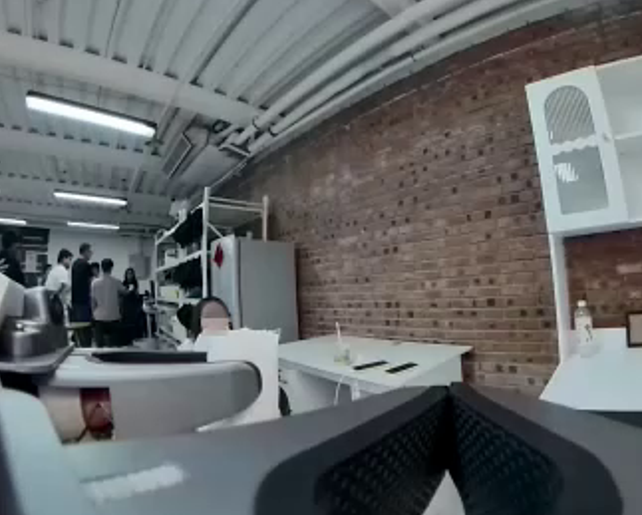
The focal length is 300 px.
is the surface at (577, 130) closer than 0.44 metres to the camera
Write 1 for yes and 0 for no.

0

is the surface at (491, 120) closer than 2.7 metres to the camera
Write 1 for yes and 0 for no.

1

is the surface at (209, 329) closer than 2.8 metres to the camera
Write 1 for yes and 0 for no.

1

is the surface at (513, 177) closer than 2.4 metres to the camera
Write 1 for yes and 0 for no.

1

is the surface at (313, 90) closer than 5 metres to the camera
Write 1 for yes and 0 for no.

1

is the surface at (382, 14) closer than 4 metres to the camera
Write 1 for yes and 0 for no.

1

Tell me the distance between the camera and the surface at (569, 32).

approximately 0.91 metres

